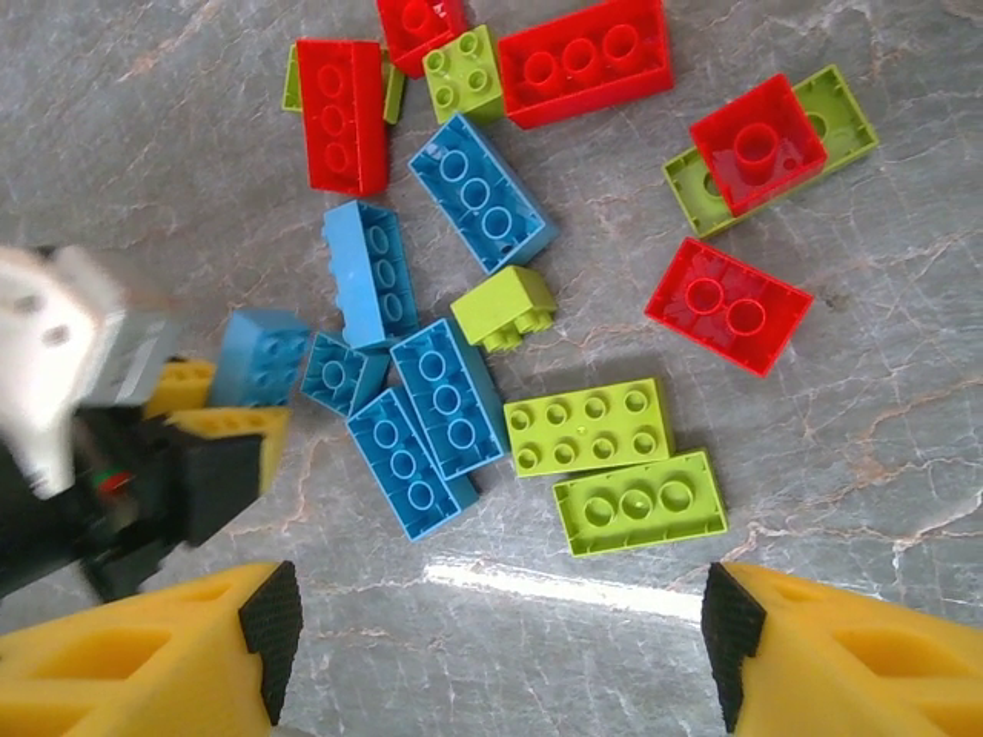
After a 6 centimeters push forward along its pointing axis, is the end effector still shy of the lime green brick near (x=664, y=499)? Answer yes or no. yes
After a 8 centimeters push forward along its pointing axis, is the end effector still shy of the blue brick near (x=469, y=180)? Answer yes or no. yes
Determine the left-right offset of the lime green brick near (x=664, y=499) from the fingertips. [centimetres] right 6 centimeters
What's the left-right and up-down distance between where the gripper is pointing and the blue brick near (x=469, y=180)? [centimetres] left 1 centimeter and up 3 centimeters
